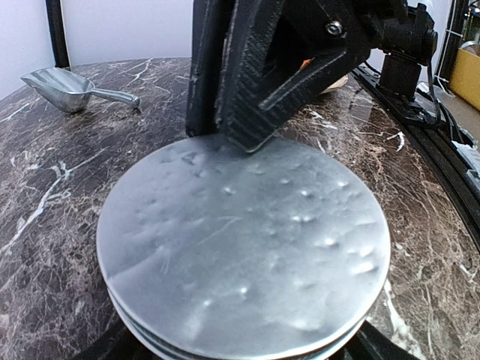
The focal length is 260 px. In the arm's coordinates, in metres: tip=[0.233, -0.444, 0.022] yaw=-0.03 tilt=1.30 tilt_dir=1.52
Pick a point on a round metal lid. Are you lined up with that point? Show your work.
Round metal lid: at (238, 255)
Spot straight below the gripper: (239, 317)
Offset right in the image: about -0.003 m
Offset up in the image: about -0.004 m
Image right, in the arm's axes = (cos(yaw), sin(yaw)) = (cos(-0.03), sin(-0.03)) = (1.000, -0.030)
Image up, in the arm's axes = (-sin(yaw), cos(yaw)) = (0.030, 1.000)
Move = offset right * image right + offset up * image up = -0.003 * (1.000, -0.030) + (-0.004) * (0.030, 1.000) = (-0.003, -0.004) m
New position = tip + move = (0.233, -0.444) + (-0.003, -0.004) = (0.230, -0.448) m
Length of the move = sqrt((-0.003)^2 + (-0.004)^2) = 0.005 m
Lined up (within 0.02 m)? 0.005 < 0.02, so yes
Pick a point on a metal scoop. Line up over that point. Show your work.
Metal scoop: at (64, 88)
Spot straight below the gripper: (239, 317)
Offset right in the image: about -0.215 m
Offset up in the image: about 0.240 m
Image right, in the arm's axes = (cos(yaw), sin(yaw)) = (cos(-0.03), sin(-0.03)) = (1.000, -0.030)
Image up, in the arm's axes = (-sin(yaw), cos(yaw)) = (0.030, 1.000)
Move = offset right * image right + offset up * image up = -0.215 * (1.000, -0.030) + 0.240 * (0.030, 1.000) = (-0.208, 0.246) m
New position = tip + move = (0.233, -0.444) + (-0.208, 0.246) = (0.025, -0.198) m
Length of the move = sqrt((-0.208)^2 + 0.246^2) = 0.322 m
Lined up already (within 0.02 m)? 0.322 >= 0.02, so no
